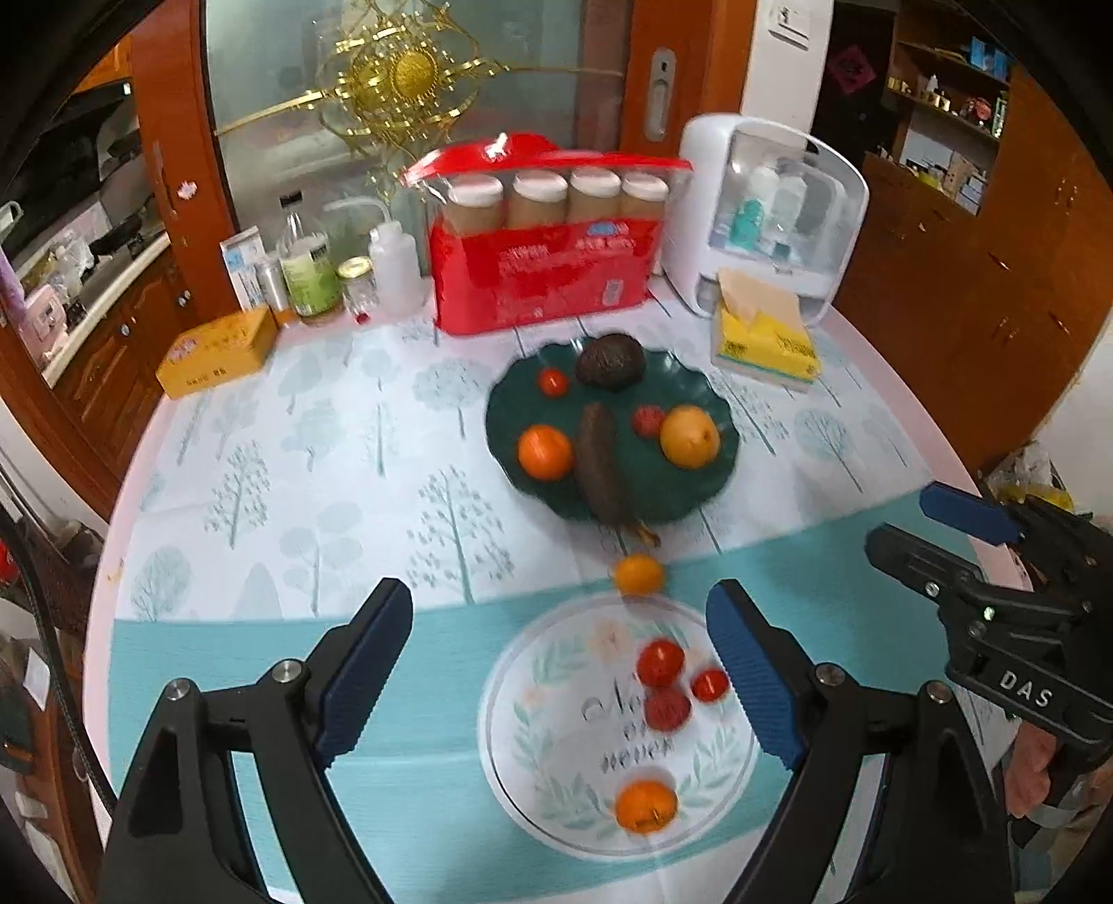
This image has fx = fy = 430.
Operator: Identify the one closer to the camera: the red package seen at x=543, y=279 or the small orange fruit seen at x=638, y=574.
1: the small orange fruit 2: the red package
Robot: 1
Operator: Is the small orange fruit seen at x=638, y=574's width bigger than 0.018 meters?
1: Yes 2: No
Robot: 1
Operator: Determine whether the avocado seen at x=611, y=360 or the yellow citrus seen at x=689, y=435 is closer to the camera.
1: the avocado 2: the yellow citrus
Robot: 2
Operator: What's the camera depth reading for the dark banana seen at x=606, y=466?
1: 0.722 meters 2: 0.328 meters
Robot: 2
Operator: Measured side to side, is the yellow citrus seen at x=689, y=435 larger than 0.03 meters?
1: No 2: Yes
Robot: 2
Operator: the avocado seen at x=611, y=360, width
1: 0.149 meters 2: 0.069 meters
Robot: 2
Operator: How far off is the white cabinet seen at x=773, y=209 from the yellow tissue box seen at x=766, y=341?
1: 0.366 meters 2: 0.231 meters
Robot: 2
